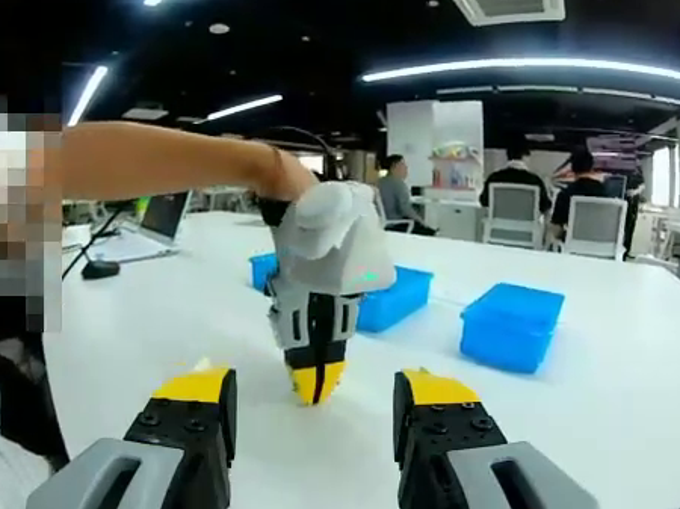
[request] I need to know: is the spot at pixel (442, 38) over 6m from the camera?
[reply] No.
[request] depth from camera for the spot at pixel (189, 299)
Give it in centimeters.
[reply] 53.5cm.
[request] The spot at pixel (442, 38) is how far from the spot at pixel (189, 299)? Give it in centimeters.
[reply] 353.3cm.
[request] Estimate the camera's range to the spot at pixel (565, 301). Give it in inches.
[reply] 21.0in.
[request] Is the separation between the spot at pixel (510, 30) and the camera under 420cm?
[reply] Yes.
